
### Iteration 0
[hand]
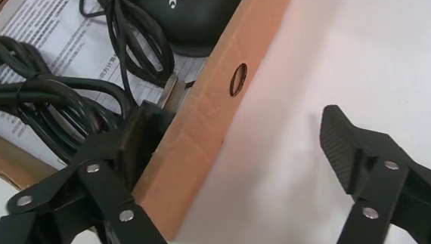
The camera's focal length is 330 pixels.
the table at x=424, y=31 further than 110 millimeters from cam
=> Yes

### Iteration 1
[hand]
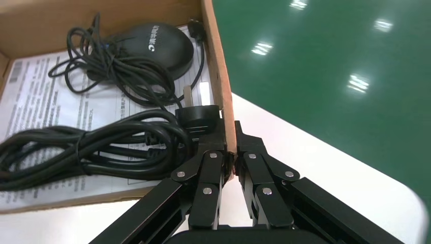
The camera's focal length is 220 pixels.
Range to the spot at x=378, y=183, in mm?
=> 391 millimeters
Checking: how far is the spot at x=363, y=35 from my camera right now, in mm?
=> 554 millimeters
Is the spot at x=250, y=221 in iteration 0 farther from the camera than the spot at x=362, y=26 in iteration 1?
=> No
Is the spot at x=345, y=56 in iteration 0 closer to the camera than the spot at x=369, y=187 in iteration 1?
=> Yes
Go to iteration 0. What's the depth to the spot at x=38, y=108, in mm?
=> 200 millimeters
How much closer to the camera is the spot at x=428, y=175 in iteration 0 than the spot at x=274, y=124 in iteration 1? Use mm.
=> 355 millimeters
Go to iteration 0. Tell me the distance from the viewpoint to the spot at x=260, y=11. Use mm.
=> 163 millimeters
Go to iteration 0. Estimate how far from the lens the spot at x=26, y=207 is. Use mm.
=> 95 millimeters
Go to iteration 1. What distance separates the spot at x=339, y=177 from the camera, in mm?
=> 403 millimeters
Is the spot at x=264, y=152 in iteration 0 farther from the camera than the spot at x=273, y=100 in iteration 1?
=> No
